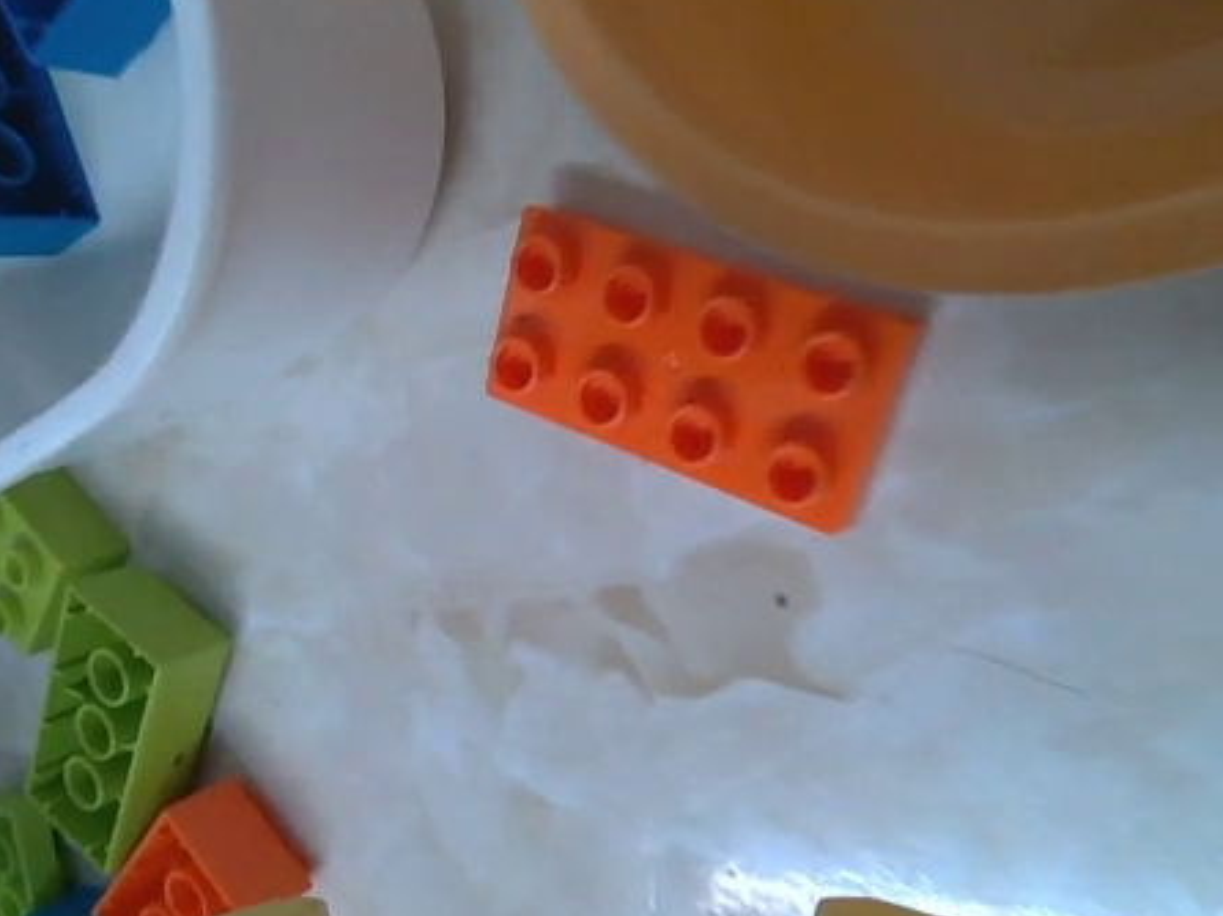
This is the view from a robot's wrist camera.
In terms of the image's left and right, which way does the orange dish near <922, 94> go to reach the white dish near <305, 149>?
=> Left.
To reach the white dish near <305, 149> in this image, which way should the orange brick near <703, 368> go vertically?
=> Up.
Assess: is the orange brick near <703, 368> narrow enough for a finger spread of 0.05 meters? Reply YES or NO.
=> YES.
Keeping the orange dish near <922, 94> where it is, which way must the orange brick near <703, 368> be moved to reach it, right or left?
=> Right.
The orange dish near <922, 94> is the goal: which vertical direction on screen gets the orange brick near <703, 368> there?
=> Up.
